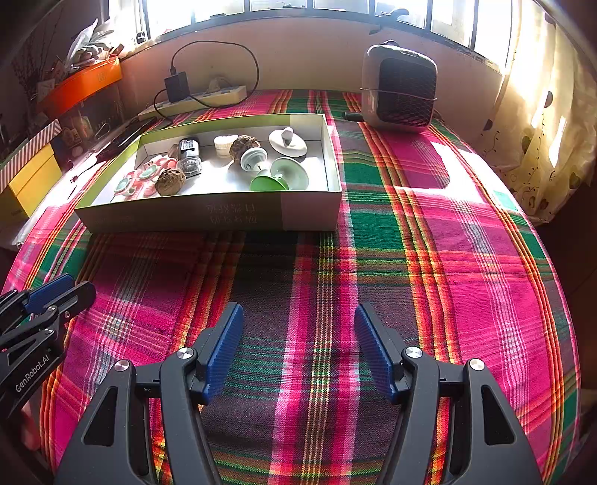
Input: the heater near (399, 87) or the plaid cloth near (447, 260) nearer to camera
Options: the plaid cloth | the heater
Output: the plaid cloth
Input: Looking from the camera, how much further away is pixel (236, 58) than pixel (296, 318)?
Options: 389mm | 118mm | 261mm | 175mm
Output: 261mm
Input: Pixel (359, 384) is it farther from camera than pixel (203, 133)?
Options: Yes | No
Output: No
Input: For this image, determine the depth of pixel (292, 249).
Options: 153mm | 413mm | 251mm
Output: 153mm
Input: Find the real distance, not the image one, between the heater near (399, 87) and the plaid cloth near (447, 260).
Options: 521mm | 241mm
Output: 241mm
